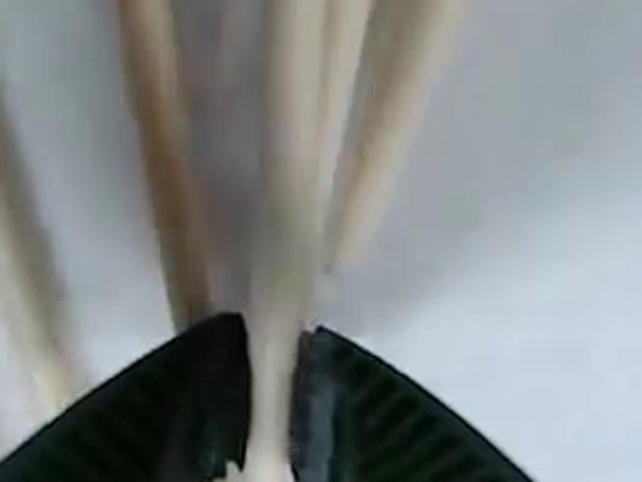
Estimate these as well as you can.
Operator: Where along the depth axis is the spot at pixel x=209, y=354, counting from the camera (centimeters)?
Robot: 12.2
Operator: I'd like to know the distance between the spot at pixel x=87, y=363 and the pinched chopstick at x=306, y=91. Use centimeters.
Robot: 4.8
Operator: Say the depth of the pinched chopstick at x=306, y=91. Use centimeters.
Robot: 11.5
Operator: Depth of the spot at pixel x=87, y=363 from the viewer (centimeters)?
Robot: 13.4
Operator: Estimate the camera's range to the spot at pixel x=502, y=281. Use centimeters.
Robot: 12.8
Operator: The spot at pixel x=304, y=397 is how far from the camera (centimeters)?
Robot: 12.3
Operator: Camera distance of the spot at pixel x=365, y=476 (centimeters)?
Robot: 10.7
